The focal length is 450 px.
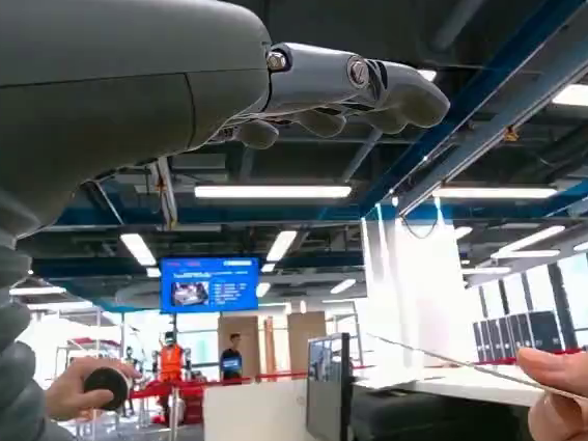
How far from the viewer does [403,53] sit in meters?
2.759

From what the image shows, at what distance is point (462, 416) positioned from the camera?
2.000ft

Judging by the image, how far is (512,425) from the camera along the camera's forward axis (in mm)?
620

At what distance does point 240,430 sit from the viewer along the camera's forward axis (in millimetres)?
1455

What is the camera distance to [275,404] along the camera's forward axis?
148.3 cm

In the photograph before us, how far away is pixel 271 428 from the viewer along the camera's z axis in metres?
1.453
